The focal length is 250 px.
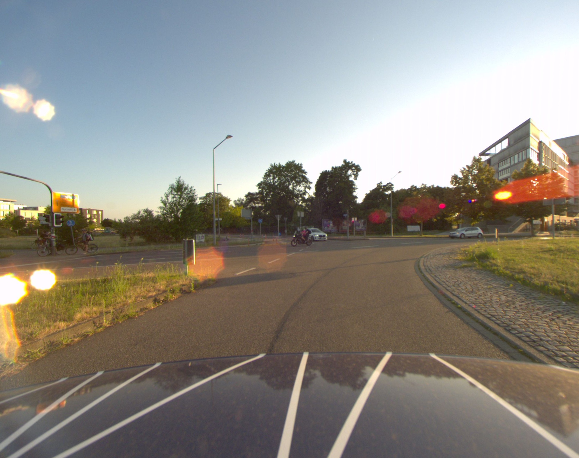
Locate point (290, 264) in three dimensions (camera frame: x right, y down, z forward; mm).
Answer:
(98, 1627, 11178)

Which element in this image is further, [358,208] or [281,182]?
[281,182]

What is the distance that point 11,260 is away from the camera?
18.4 meters

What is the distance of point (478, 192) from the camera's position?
3945 centimetres

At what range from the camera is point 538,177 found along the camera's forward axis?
116 feet

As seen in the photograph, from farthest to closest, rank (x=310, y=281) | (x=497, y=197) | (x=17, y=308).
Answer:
(x=497, y=197) → (x=310, y=281) → (x=17, y=308)

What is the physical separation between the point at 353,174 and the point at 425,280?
45.1m

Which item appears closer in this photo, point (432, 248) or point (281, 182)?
point (432, 248)

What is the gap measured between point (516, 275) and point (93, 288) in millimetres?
11264

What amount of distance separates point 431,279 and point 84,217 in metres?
32.1

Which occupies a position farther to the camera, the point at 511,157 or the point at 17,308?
the point at 511,157

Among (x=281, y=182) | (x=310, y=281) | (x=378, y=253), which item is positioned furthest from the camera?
(x=281, y=182)

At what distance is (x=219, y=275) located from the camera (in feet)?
29.8

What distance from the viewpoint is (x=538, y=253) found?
9905 millimetres

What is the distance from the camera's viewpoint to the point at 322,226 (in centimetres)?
5102

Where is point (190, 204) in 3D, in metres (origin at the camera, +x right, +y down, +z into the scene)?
(-11.71, -2.85, 30.32)

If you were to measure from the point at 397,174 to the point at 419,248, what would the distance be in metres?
25.2

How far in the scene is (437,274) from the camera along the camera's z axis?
7.37 meters

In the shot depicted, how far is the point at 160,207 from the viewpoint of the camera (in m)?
29.6

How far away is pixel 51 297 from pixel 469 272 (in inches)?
437

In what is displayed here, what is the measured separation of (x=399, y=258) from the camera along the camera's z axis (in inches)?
464

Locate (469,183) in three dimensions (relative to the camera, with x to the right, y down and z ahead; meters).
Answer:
(30.56, -7.72, 39.58)

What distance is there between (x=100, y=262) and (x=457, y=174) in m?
48.6
